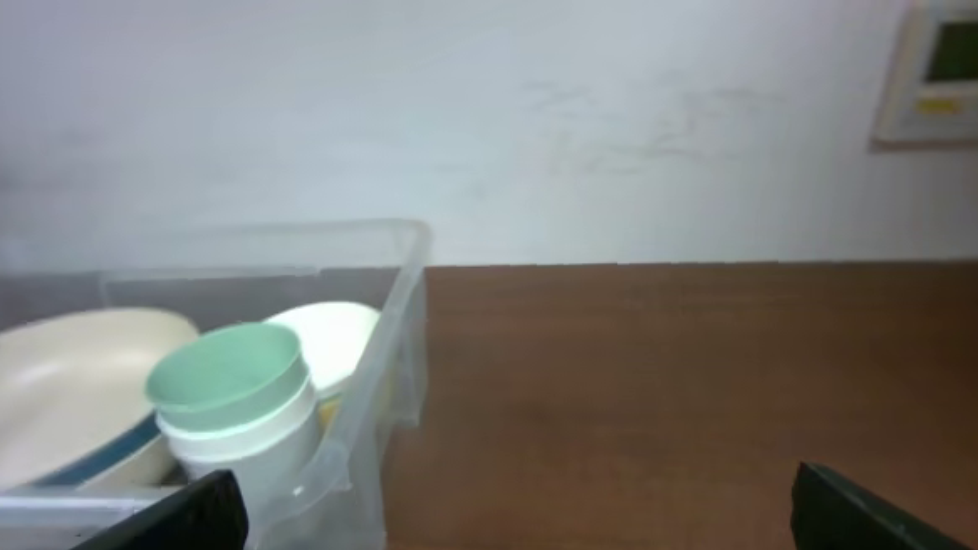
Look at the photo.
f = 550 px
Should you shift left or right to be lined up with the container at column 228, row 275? left
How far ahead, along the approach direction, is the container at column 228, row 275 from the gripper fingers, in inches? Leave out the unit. 14
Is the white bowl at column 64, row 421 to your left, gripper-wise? yep
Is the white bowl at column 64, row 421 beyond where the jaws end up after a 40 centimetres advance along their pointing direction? nope
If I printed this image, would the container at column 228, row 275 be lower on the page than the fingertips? nope
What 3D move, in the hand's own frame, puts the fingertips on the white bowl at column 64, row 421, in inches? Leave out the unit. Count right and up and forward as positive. (-13, -7, 10)
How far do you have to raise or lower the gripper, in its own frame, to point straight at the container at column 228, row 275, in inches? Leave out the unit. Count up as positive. -4
